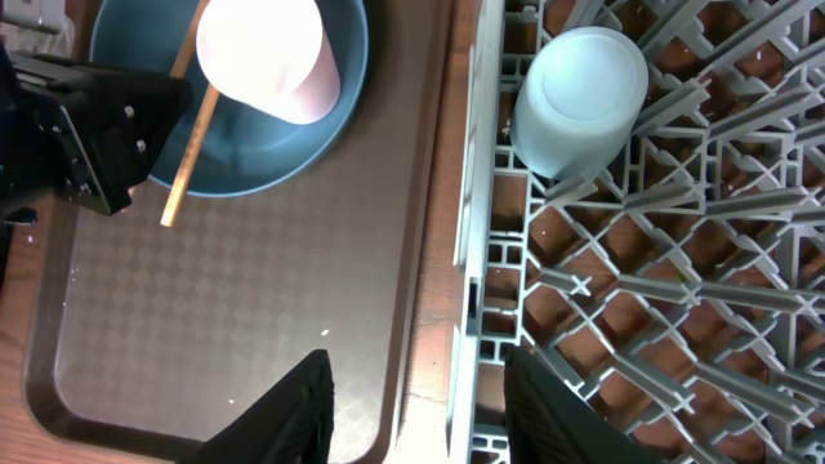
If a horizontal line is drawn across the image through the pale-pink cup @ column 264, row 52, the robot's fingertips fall below it.
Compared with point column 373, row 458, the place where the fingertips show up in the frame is higher.
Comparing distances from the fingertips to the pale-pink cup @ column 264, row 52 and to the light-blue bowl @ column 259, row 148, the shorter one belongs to the pale-pink cup.
